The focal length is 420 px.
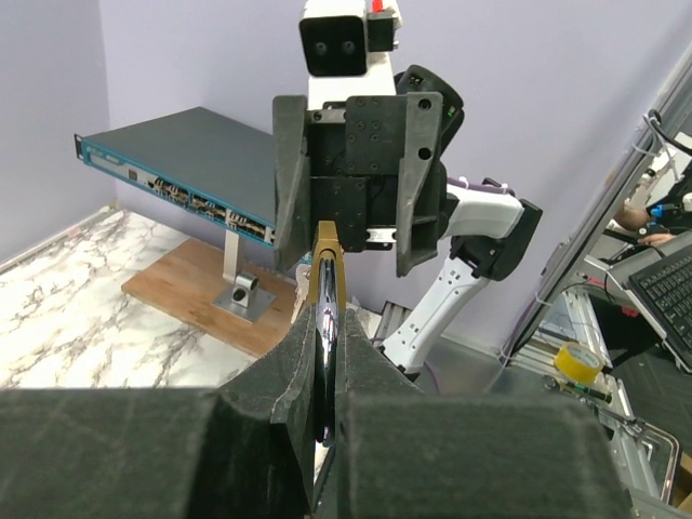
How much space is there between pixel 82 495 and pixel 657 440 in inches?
57.21

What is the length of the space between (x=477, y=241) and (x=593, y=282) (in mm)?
922

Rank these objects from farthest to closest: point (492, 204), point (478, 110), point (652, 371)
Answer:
point (652, 371) > point (478, 110) > point (492, 204)

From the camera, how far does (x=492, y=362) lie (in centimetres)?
95.6

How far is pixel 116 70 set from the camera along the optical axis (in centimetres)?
91.0

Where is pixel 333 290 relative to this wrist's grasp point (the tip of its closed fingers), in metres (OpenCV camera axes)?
(0.000, -0.009, 0.016)

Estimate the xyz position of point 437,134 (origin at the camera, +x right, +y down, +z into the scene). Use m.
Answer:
(0.051, -0.076, 0.246)

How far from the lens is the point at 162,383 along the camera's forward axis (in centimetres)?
71.4

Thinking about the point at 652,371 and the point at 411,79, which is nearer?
the point at 411,79

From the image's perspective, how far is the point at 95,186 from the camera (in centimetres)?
100.6

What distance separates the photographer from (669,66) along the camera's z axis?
2.093 ft

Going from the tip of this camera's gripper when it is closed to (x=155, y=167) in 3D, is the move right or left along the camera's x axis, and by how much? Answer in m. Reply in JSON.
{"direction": "left", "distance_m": 0.294}

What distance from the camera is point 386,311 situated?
100.4 centimetres

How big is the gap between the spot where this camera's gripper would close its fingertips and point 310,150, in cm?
16.9

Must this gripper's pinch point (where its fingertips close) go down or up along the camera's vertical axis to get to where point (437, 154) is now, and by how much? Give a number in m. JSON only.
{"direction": "up", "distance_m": 0.085}

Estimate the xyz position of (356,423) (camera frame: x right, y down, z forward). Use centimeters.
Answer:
(0.1, 1.3, 3.4)

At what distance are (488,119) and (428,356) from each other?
1.630 ft

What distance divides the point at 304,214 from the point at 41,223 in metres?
0.904

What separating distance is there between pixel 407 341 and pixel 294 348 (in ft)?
1.933

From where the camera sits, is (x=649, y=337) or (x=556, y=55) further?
(x=649, y=337)

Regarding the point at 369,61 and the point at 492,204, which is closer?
the point at 369,61

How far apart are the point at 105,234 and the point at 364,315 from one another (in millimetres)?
631

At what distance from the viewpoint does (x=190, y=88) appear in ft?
2.898

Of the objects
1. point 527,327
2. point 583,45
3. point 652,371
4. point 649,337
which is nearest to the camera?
point 583,45

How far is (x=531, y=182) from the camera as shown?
2.575 ft

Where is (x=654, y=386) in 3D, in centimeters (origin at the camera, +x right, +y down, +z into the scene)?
(168.2, 67.0, 230.2)

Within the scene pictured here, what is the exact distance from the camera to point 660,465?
105.5 cm
